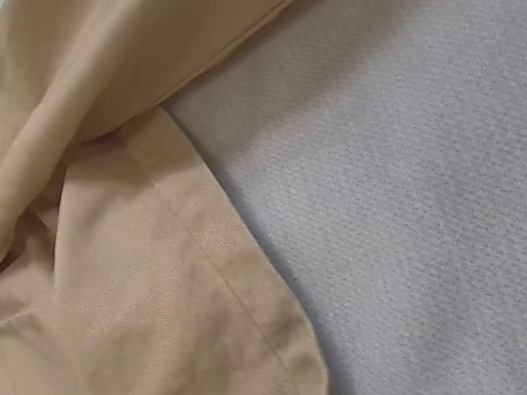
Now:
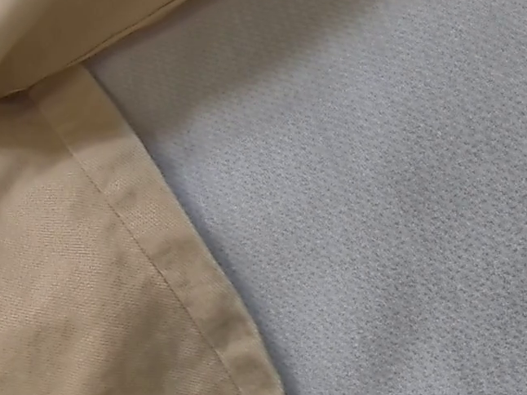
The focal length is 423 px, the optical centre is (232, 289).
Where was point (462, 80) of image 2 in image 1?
[490, 83]
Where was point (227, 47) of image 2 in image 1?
[281, 79]
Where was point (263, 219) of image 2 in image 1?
[319, 230]
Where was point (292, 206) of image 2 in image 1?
[344, 217]
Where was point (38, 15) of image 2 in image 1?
[116, 67]
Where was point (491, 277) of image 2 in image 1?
out of view
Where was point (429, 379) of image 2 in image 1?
[477, 374]
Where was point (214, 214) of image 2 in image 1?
[278, 228]
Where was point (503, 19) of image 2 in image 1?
[524, 19]
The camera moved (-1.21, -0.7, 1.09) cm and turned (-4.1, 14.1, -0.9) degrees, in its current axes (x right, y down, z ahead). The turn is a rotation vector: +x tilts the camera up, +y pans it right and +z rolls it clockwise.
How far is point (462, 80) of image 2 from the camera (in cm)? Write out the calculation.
Same point in image 1: (490, 83)
Lens distortion: too large to triangulate
Depth by eye ~ 8.3 cm
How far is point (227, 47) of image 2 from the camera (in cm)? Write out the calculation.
Same point in image 1: (281, 79)
Lens distortion: too large to triangulate
Depth by eye ~ 10.9 cm
